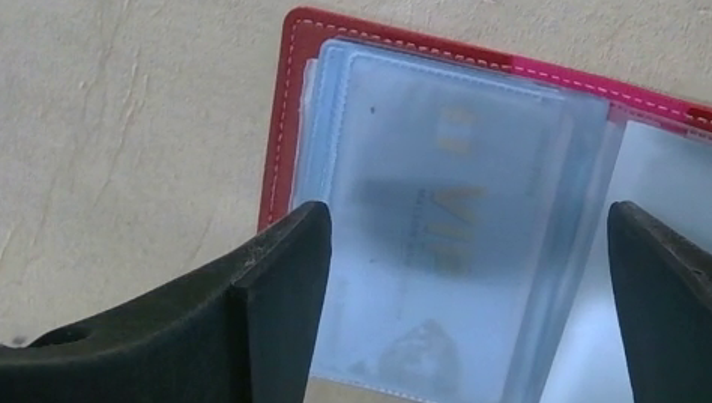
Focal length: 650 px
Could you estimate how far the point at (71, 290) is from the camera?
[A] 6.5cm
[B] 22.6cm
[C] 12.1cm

B

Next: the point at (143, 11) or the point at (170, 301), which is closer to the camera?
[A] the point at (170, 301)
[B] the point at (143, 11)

A

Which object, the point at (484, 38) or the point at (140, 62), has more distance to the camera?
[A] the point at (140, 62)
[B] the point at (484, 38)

A

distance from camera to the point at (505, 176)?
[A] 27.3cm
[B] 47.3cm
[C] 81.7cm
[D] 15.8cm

D

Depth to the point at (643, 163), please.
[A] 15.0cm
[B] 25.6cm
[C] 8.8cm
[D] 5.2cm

A

